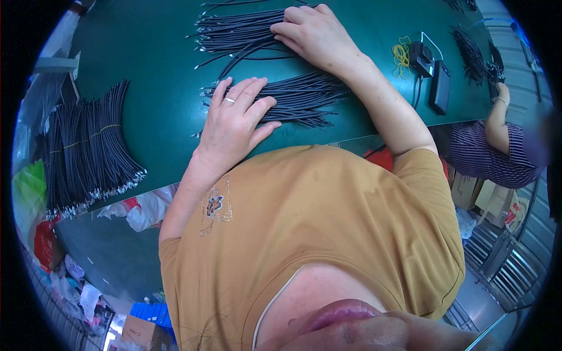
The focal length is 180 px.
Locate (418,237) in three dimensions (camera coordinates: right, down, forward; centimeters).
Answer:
(13.7, 6.3, 14.5)

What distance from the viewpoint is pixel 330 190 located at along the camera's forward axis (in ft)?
0.66

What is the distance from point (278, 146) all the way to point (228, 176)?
0.11 metres

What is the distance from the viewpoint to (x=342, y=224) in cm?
17.4

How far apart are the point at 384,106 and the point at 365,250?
0.22 metres

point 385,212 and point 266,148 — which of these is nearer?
point 385,212

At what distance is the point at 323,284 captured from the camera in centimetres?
13.9

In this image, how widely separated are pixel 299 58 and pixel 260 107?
0.420ft

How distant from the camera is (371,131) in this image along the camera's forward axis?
1.141 ft

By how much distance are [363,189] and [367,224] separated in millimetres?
53

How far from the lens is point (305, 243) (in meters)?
0.17

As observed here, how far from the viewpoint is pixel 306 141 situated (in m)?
0.33

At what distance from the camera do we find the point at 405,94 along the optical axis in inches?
12.65

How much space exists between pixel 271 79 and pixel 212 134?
0.13m

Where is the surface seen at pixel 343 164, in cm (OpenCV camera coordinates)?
(7.1, -1.7, 22.4)

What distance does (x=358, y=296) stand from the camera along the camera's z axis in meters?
0.13

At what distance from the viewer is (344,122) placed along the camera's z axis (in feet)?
1.08

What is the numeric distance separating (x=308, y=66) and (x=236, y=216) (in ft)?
0.88

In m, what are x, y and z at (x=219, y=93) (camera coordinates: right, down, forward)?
(-0.105, -0.127, 0.238)
